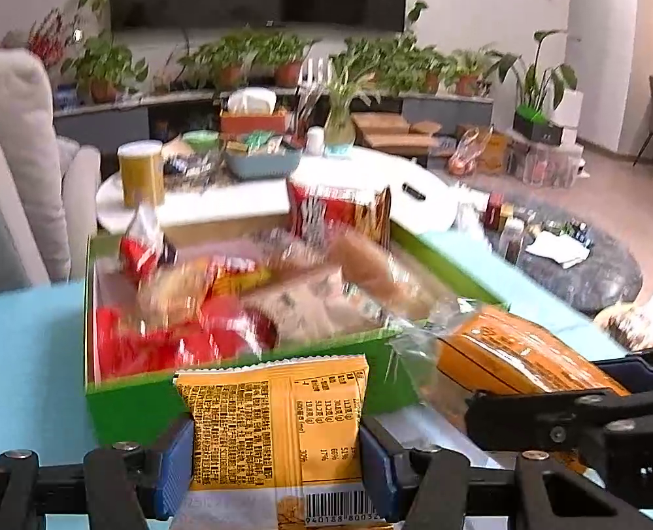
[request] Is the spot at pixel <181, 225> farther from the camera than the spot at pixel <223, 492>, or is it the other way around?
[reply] the spot at pixel <181, 225>
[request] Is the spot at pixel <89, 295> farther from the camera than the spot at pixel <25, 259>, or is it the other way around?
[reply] the spot at pixel <25, 259>
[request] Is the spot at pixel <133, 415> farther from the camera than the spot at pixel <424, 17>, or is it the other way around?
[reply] the spot at pixel <424, 17>
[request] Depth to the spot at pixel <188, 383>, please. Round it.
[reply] 14 cm
